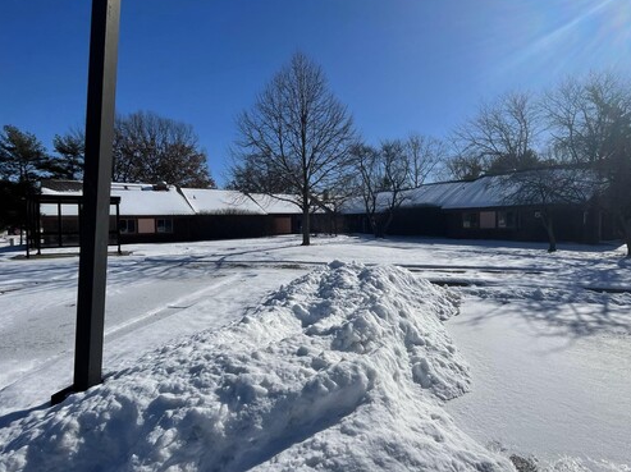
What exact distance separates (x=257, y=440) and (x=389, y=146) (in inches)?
1620

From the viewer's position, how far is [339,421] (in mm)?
2967

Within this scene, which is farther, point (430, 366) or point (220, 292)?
point (220, 292)

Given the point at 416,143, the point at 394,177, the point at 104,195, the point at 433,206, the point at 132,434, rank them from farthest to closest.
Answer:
1. the point at 416,143
2. the point at 394,177
3. the point at 433,206
4. the point at 104,195
5. the point at 132,434

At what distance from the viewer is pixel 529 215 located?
26530 mm

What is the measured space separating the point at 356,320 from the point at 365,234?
116 feet

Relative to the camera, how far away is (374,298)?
19.0 feet

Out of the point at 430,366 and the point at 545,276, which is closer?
the point at 430,366

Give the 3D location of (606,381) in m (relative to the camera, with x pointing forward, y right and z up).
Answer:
(4.01, 3.23, -1.62)

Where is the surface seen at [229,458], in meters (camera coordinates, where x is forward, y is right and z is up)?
(2.70, -0.57, -1.52)

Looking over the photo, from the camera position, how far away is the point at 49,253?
890 inches

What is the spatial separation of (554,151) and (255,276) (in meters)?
21.9

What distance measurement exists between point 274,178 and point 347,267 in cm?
2020

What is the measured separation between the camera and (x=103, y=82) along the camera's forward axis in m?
3.63

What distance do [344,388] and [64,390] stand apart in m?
2.60

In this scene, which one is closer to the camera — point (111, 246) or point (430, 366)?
point (430, 366)

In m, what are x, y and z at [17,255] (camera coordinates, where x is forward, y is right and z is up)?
(22.14, -15.89, -1.01)

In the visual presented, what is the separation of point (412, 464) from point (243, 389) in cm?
138

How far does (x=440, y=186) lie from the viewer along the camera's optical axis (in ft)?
119

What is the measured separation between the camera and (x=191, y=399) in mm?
2974

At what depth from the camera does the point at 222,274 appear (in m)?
13.4

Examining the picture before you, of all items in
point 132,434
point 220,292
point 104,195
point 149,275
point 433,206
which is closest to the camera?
point 132,434

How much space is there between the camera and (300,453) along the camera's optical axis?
2.66 meters
